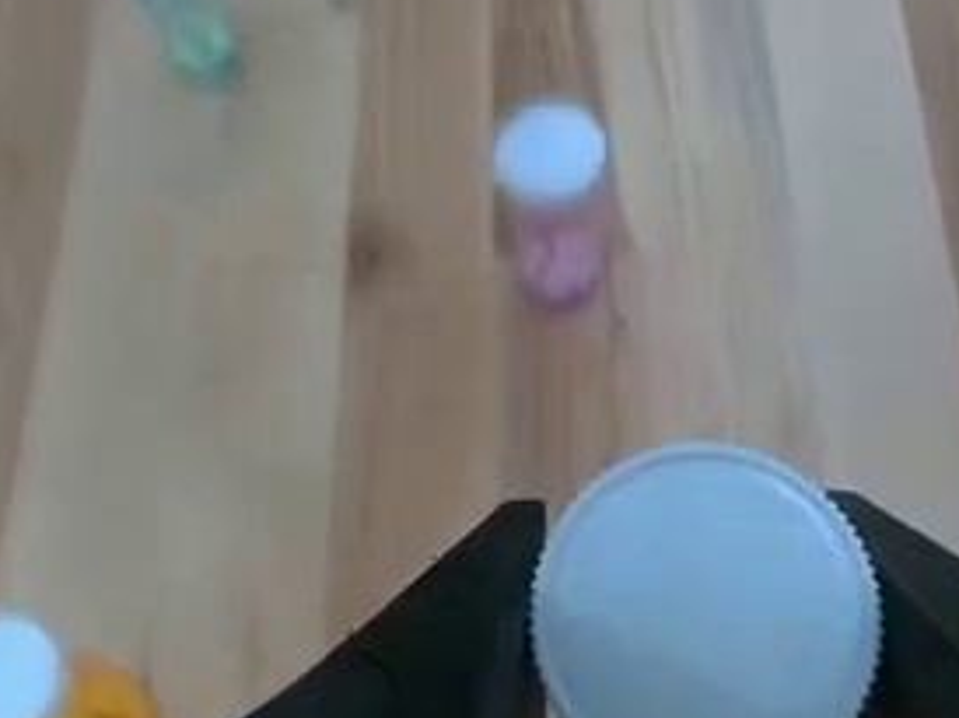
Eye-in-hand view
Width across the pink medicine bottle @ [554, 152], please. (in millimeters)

Probably around 25 millimeters.

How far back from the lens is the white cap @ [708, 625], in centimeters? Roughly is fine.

Close to 8 centimeters.

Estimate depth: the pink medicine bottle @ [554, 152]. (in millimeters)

I'd estimate 270 millimeters.

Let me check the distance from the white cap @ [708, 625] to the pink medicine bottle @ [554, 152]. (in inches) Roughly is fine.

About 8 inches apart.

